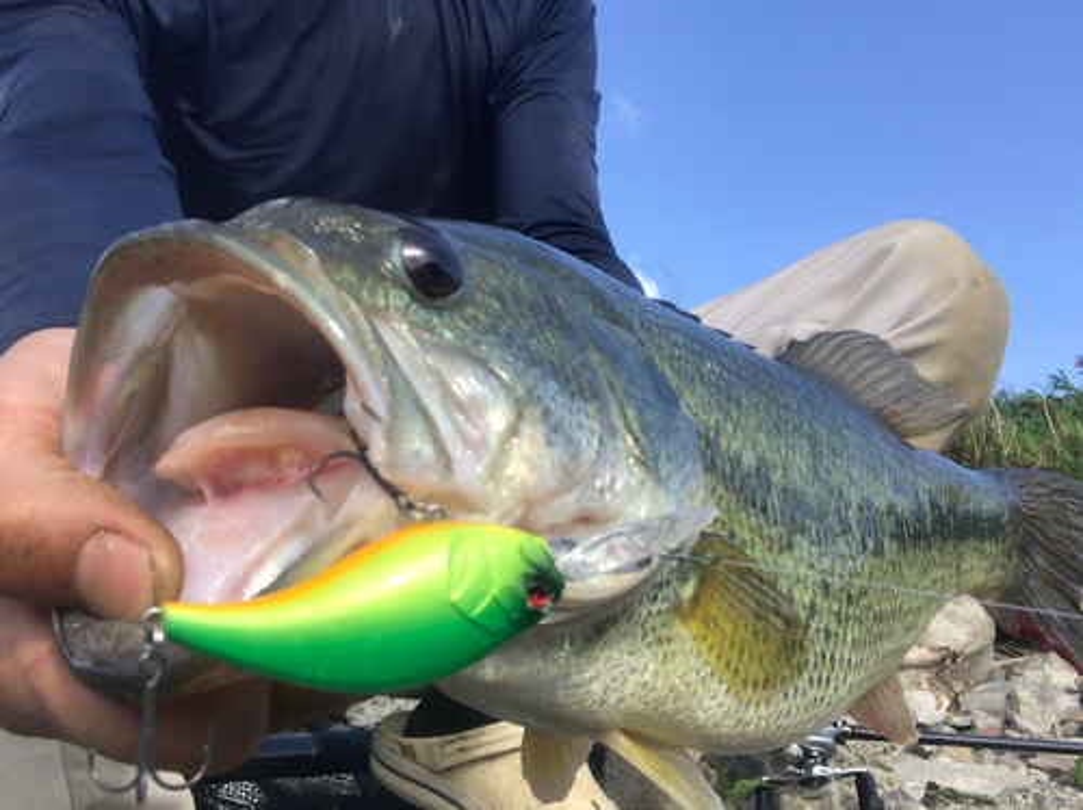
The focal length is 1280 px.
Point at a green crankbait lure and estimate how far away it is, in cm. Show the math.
Location: (384, 609)
Edges: (172, 639), (557, 575)
Size in pixels = √((557 - 172)² + (639 - 575)²) = 390 px
True size ≈ 6.3 cm
Depth = focal length × true size / size in pixels = 1280 × 6.3 / 390 = 20.7 cm
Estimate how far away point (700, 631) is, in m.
0.28
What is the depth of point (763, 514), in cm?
30.2
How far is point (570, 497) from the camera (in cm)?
24.3
